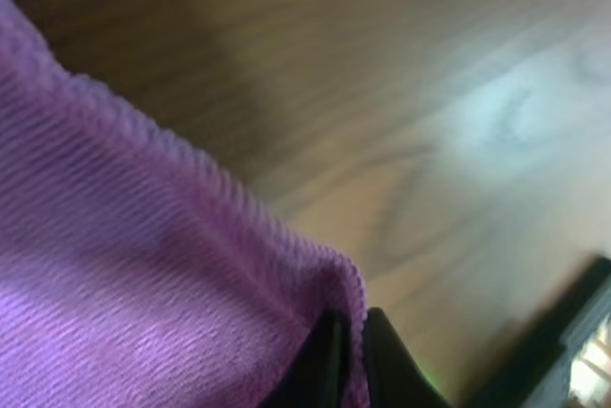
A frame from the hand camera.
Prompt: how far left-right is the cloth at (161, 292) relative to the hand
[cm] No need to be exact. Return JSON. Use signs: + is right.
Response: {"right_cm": -5}

